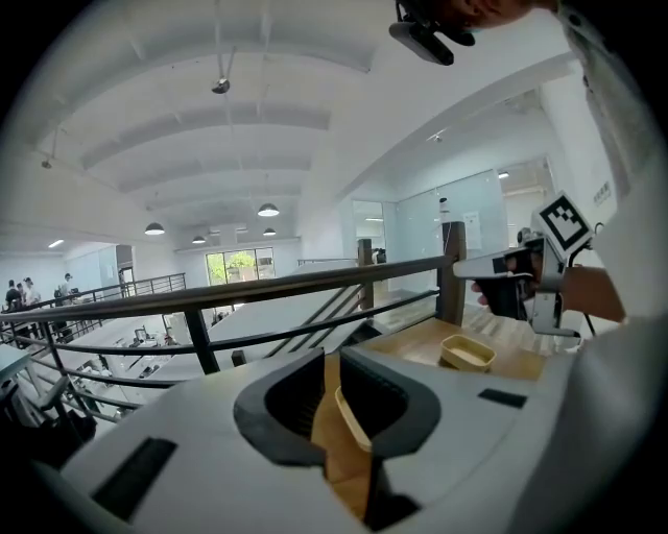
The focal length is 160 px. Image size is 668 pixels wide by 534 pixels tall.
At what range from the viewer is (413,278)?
3810 millimetres

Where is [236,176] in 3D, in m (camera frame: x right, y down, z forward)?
(-2.791, -2.696, 3.775)

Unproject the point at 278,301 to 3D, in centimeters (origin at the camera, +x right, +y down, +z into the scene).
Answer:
(-74.7, 46.2, 208.5)

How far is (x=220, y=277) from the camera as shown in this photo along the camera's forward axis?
15.840 feet

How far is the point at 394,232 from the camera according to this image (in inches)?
160.14

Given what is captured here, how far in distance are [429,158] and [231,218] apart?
6547 millimetres

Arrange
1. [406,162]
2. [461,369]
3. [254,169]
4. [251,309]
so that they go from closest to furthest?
1. [461,369]
2. [251,309]
3. [406,162]
4. [254,169]

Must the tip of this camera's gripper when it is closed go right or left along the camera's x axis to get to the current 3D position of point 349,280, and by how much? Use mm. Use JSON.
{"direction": "right", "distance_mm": 65}

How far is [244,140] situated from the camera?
2.626m

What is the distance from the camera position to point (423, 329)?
2.033ft

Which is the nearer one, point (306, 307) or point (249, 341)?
point (249, 341)

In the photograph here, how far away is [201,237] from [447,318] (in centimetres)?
720.7

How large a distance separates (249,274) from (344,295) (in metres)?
4.163

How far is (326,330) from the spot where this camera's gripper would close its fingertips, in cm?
239.8

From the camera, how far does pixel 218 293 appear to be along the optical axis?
18.70 inches

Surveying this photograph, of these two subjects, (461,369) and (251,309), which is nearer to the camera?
(461,369)

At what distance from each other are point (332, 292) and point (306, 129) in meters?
3.460

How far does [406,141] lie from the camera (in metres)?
1.270

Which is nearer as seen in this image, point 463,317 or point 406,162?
point 463,317

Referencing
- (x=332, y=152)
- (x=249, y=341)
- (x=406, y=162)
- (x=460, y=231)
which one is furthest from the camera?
(x=406, y=162)

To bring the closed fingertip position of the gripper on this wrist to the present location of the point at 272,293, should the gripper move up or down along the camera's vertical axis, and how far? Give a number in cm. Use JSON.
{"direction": "down", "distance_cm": 3.8}

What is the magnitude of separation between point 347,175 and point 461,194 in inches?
90.11

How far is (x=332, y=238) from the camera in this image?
3.945m

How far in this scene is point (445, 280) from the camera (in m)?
1.002

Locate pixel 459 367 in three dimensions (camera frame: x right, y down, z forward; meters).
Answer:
(0.385, 0.299, 0.346)

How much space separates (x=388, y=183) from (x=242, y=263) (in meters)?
5.305

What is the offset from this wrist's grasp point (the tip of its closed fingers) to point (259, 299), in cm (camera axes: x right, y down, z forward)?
(-27.3, 6.0, 42.6)
